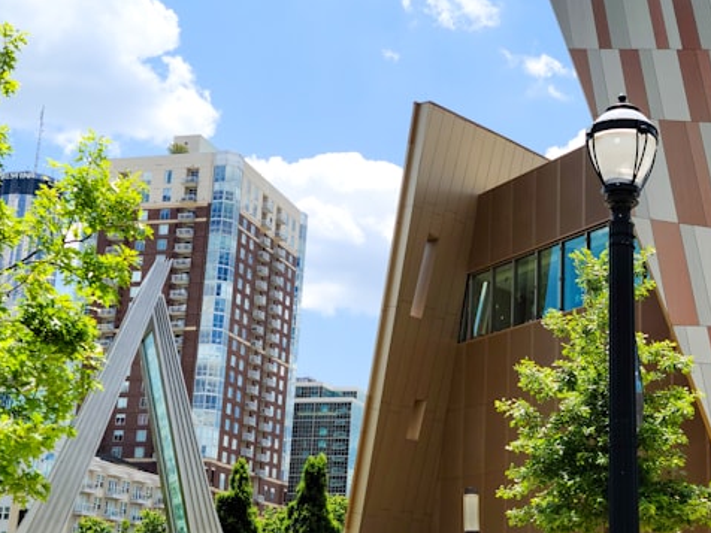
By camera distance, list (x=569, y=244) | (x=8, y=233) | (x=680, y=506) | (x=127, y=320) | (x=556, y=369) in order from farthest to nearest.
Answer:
(x=569, y=244) > (x=127, y=320) > (x=556, y=369) > (x=680, y=506) > (x=8, y=233)

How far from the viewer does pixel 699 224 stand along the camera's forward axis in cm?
2609

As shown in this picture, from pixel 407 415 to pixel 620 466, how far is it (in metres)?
29.7

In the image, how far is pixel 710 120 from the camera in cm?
2713

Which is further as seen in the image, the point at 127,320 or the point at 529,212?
the point at 529,212

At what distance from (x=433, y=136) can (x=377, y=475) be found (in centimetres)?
1144

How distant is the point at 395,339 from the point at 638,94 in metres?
12.2

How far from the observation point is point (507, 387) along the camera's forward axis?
1337 inches

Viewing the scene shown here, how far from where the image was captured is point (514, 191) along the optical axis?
35676mm

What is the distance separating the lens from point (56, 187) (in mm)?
9619

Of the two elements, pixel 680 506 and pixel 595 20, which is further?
pixel 595 20

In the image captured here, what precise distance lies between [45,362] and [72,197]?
1444 mm

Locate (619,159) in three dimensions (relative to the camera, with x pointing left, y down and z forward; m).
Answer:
(-1.77, -0.72, 7.06)

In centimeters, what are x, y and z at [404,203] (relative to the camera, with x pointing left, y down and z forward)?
(-166, -209, 3591)

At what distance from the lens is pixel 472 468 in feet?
115

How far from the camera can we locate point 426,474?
36.3m

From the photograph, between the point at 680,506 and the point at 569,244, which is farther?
the point at 569,244

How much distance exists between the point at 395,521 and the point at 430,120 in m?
13.5

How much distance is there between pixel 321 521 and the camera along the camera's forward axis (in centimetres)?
5706

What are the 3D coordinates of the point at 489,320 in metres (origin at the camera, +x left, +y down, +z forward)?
(-4.54, 1.82, 35.97)

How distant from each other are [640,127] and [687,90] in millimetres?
21801

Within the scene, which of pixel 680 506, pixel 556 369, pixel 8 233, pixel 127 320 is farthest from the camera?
pixel 127 320

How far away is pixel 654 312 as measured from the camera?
96.4 feet
